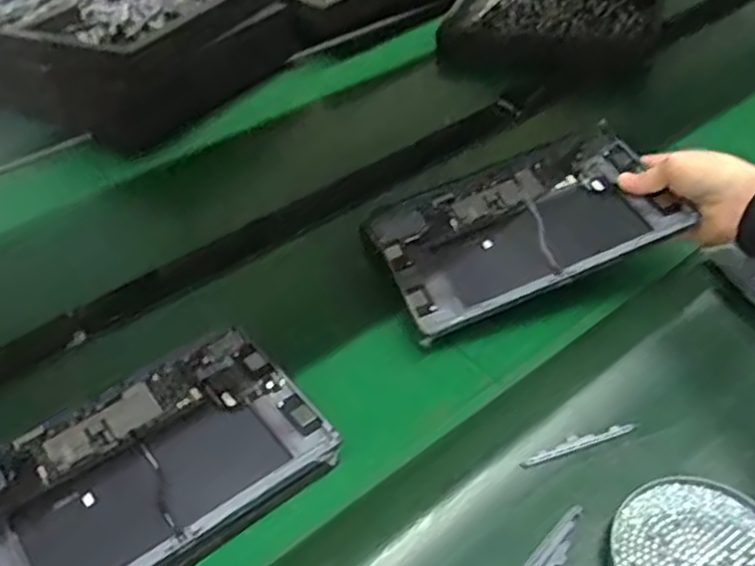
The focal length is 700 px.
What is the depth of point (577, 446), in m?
0.525
